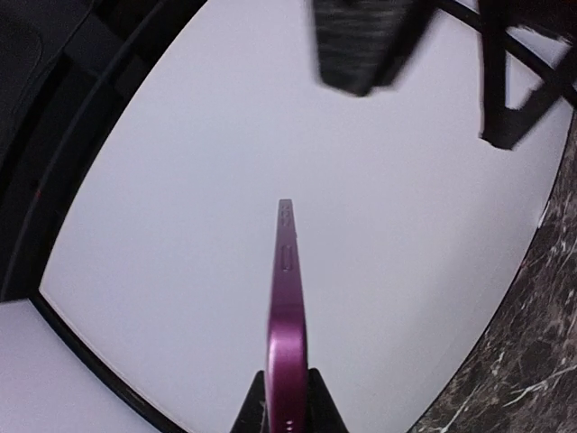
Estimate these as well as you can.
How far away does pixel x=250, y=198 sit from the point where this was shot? Roughly 59.7 centimetres.
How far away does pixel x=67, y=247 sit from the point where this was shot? Roughly 63.6 centimetres.
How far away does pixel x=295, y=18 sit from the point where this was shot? Roughly 61.3 centimetres.
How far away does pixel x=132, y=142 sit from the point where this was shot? Roughly 63.2 centimetres.
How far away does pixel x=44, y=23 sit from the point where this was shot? Roughly 173.0 centimetres.
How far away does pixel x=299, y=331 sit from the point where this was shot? Roughly 6.7 centimetres.
